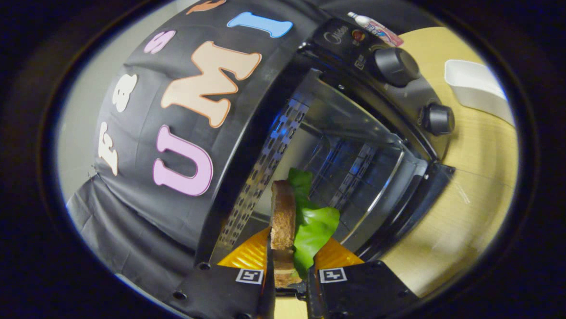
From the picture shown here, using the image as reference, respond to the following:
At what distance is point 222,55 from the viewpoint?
45.1 centimetres

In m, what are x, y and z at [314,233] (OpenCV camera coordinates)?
(0.020, 0.055, 0.091)

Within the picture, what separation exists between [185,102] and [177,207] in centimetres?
52.5

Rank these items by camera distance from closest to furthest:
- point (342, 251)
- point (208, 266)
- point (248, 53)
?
point (208, 266) < point (342, 251) < point (248, 53)

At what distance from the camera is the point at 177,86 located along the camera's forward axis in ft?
1.470

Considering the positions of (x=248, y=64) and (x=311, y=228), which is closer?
(x=311, y=228)

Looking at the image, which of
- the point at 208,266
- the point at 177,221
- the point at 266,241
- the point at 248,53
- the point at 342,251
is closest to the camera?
the point at 208,266

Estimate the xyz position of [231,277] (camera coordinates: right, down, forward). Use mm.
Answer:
(-27, 66, 53)

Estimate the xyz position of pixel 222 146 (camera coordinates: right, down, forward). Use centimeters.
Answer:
(-22.0, -5.5, 54.5)

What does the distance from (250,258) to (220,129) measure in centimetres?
53.0

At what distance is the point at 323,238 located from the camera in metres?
0.088

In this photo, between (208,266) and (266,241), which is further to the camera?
(266,241)

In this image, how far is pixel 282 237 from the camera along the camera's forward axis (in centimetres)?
9.2

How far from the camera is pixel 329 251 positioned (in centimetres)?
8.6

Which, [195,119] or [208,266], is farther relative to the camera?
[195,119]

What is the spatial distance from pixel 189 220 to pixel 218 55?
835 millimetres

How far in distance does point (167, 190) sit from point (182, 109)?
15.91 inches

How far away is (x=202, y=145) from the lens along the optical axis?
0.531m

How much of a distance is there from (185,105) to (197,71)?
0.162 metres

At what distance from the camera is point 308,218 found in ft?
0.319

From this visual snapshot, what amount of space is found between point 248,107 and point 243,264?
54.5cm

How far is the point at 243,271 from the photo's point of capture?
0.199ft

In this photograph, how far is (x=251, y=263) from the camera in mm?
74
